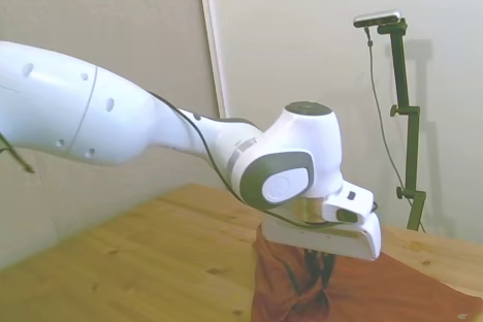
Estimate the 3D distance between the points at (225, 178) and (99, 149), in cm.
20.6
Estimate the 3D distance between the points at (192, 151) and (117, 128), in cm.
19.9
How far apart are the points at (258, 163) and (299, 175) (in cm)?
6.2
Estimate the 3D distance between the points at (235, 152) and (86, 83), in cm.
21.3
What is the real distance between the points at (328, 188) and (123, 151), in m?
0.302
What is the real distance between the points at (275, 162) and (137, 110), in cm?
19.0
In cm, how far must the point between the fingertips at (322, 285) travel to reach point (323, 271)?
4.4
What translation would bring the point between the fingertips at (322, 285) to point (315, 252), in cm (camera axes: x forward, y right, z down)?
-4.0, -1.9, -7.0
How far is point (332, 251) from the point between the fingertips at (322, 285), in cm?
10.3
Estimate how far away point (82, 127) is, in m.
0.420
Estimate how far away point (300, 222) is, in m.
0.673
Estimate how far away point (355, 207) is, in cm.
60.4
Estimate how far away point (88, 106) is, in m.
0.418
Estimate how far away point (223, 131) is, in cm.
63.0
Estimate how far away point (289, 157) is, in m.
0.550
